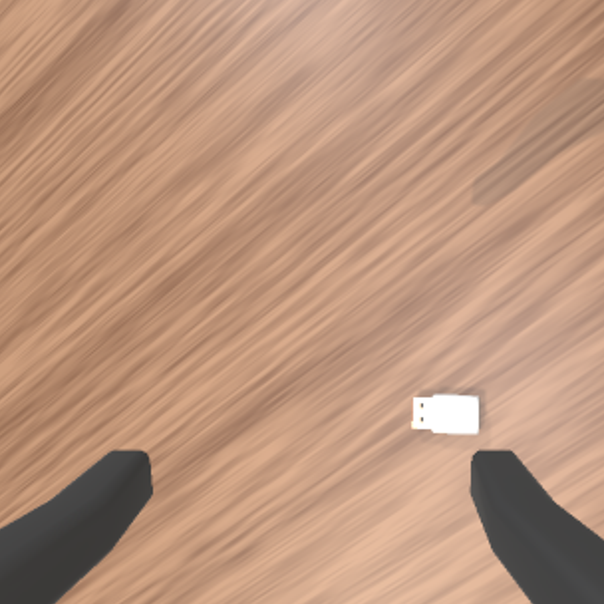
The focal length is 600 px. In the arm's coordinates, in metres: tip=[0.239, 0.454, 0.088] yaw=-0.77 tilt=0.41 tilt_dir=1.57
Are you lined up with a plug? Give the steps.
Plug: at (448, 414)
Spot straight below the gripper: (444, 420)
Gap right in the image ≈ 0.002 m
Gap up in the image ≈ 0.002 m
Image right, in the arm's axes = (cos(yaw), sin(yaw)) = (cos(-0.77), sin(-0.77)) = (0.718, -0.696)
Image up, in the arm's axes = (-sin(yaw), cos(yaw)) = (0.696, 0.718)
Move = gap right · image right + gap up · image up = 0.002 · (0.718, -0.696) + 0.002 · (0.696, 0.718) = (0.003, 0.000) m
New position = tip + move = (0.239, 0.454) + (0.003, 0.000) = (0.242, 0.454) m
Length of the move = √(0.003² + 0.000²) = 0.003 m
Lined up (within 0.02 m)? 0.003 < 0.02, so yes
